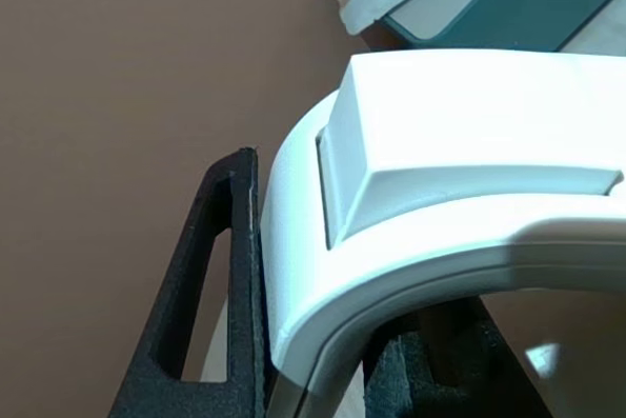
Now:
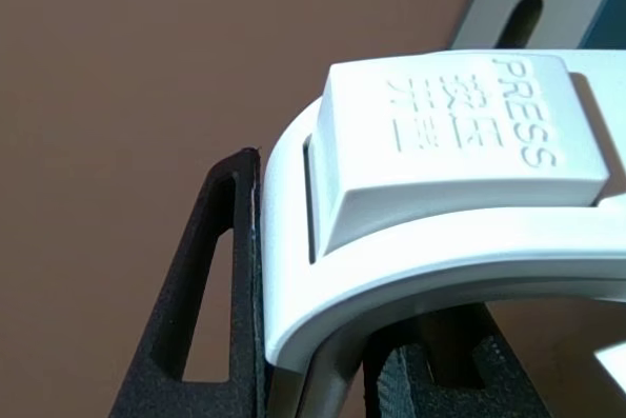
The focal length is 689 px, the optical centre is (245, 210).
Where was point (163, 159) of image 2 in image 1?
out of view
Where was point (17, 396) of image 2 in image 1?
out of view
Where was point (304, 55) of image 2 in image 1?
out of view
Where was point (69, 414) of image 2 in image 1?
out of view
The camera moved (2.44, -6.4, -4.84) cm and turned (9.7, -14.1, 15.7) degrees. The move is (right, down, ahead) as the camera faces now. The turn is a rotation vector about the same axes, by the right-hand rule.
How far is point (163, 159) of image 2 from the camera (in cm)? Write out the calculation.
Match in image 1: out of view, so can't triangulate
Depth ≈ 46.7 cm
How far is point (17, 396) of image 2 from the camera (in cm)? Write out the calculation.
Match in image 1: out of view, so can't triangulate
Depth ≈ 50.5 cm
